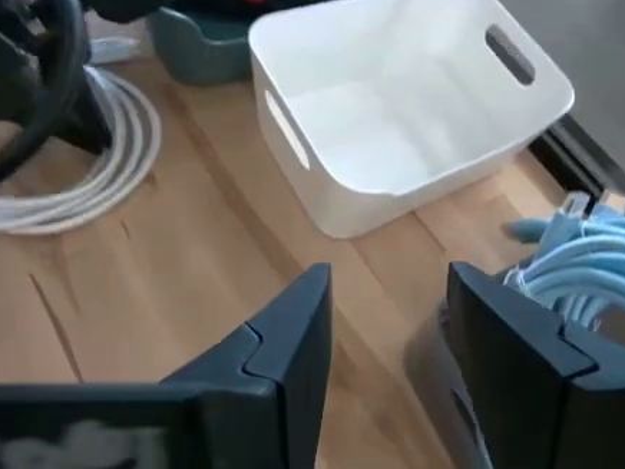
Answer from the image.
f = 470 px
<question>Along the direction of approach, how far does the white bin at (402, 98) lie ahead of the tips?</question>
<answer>304 mm</answer>
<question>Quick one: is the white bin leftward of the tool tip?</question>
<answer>Nope</answer>
